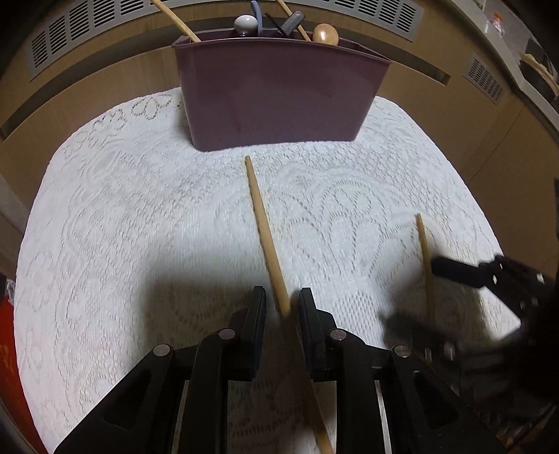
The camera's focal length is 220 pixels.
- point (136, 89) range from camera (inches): 7.4
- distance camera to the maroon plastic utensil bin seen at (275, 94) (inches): 5.8
